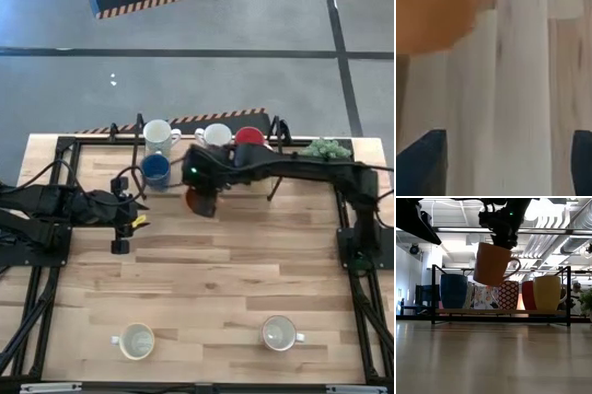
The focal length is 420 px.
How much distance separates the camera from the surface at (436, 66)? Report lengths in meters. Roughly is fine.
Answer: about 0.36 m
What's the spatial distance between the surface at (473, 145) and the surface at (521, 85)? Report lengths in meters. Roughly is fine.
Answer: about 0.06 m
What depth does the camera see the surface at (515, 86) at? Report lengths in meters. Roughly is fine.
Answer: about 0.33 m
